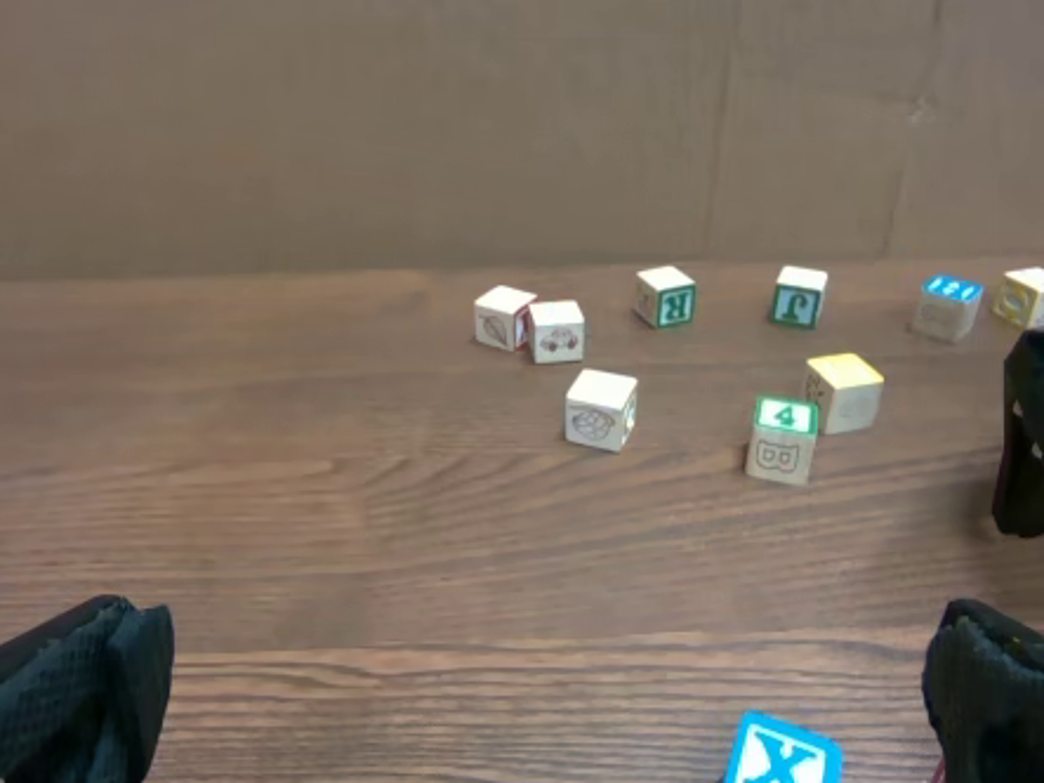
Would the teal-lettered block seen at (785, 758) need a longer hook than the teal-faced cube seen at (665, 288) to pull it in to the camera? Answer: no
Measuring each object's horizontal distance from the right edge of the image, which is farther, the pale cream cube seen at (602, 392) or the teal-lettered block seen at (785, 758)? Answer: the pale cream cube
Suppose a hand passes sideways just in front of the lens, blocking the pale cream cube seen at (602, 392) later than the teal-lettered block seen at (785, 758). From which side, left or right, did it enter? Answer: right
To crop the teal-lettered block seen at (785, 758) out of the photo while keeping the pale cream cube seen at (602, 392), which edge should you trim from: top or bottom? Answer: bottom
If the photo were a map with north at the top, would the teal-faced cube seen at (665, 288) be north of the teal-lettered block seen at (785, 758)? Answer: yes
